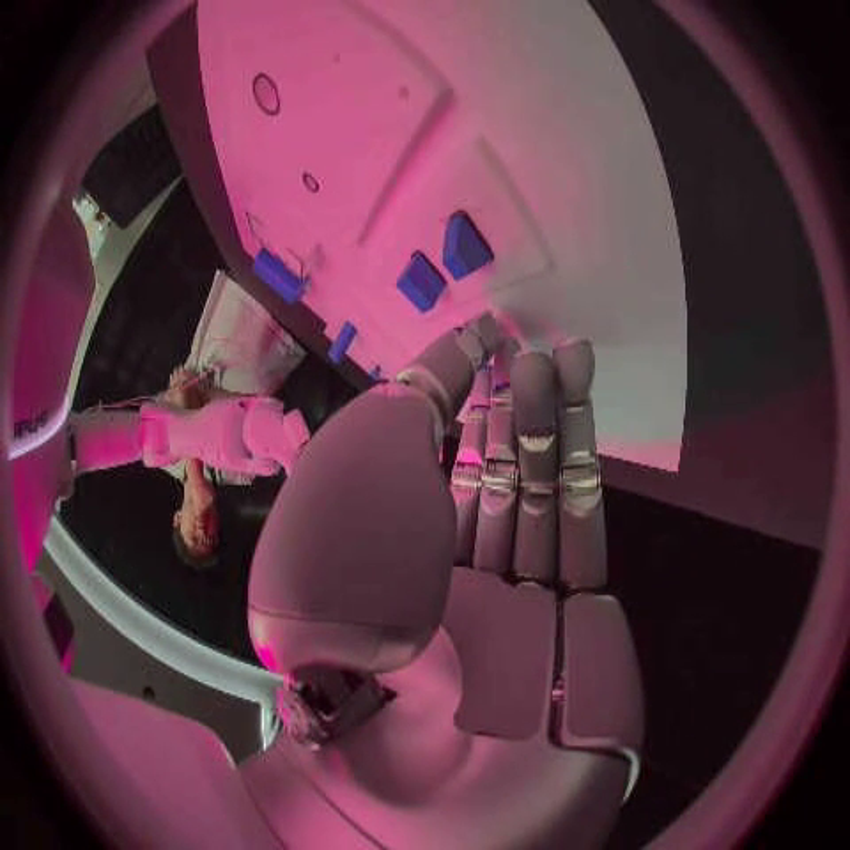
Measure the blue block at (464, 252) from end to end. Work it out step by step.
Actual span: about 2.0 cm
Opposite edges: (446, 225), (475, 269)
Span in the image = sqrt((475 - 446)^2 + (269 - 225)^2) = 53 px
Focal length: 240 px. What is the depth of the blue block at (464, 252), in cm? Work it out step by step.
Depth = focal length * actual span / span in the image = 240 * 2.0 / 53 = 9.1 cm
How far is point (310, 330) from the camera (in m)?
0.427
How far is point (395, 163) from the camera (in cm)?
7.9
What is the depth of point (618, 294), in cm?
7.5
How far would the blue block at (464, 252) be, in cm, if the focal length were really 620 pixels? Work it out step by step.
Depth = focal length * actual span / span in the image = 620 * 2.0 / 53 = 23.4 cm
